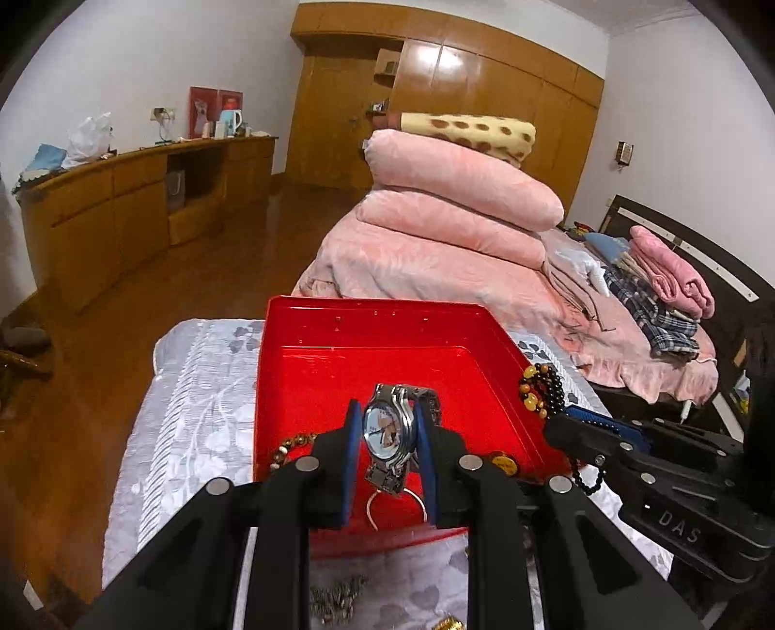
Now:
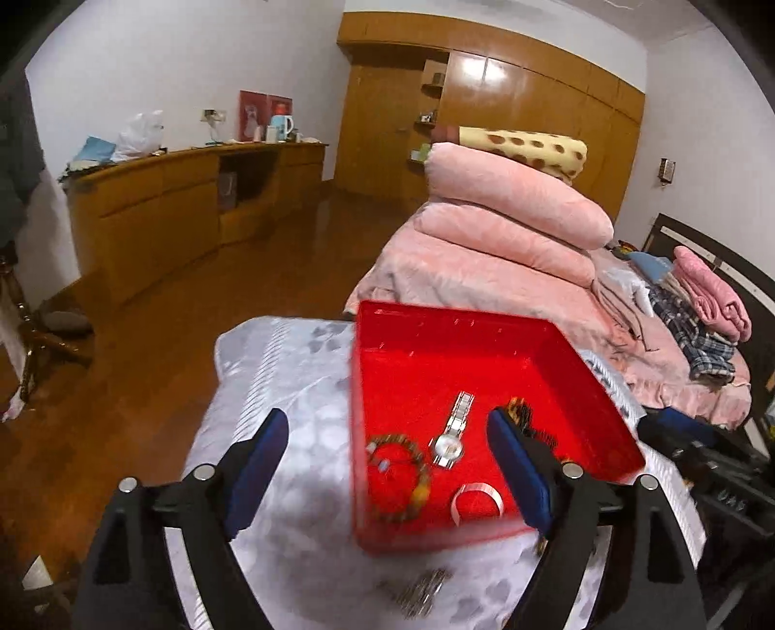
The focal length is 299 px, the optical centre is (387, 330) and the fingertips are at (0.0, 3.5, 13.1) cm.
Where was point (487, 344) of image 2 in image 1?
[413, 333]
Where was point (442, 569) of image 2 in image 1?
[362, 575]
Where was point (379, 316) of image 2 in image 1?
[292, 312]
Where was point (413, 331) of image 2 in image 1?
[331, 325]
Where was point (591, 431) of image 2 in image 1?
[525, 419]
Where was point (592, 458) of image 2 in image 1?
[531, 448]
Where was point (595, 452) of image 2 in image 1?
[533, 441]
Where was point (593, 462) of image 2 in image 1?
[532, 453]
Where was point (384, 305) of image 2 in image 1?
[295, 299]
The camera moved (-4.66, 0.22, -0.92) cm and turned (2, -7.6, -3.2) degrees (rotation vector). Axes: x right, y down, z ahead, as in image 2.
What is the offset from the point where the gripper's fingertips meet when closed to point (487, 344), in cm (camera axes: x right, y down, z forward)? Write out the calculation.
Same point in image 1: (413, 333)
Lens distortion: too large to triangulate
Depth ≈ 35.4 cm
Right of the camera ≈ 12.3 cm
Down from the camera ≈ 1.7 cm
Offset = (right, down, depth) - fingertips = (12.3, 1.7, 35.4) - (0.0, 3.5, 13.1) = (12.3, -1.8, 22.3) cm
Would closing now pinch that exact spot? no
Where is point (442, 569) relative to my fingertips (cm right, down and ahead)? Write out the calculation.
Same point in image 1: (362, 575)
Lens distortion: too large to triangulate
Depth ≈ 15.7 cm
Right of the camera ≈ 3.9 cm
Down from the camera ≈ 16.9 cm
Offset = (right, down, depth) - fingertips = (3.9, 16.9, 15.7) - (0.0, 3.5, 13.1) = (3.9, 13.4, 2.6) cm
Would closing now pinch that exact spot? no
